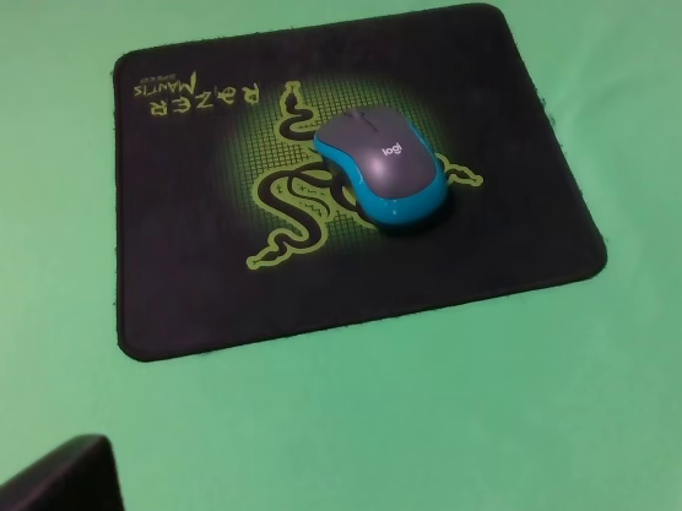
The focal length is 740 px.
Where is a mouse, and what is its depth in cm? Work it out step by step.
Location: (383, 166)
Opposite edges: (352, 189), (421, 134)
Apparent size = sqrt((421 - 352)**2 + (189 - 134)**2) = 88 px
Actual size ~ 5.2 cm
Distance from the camera = focal length * actual size / apparent size = 740 * 5.2 / 88 = 43.7 cm
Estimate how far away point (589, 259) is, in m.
0.427
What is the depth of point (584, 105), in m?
0.493
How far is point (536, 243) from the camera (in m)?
0.433
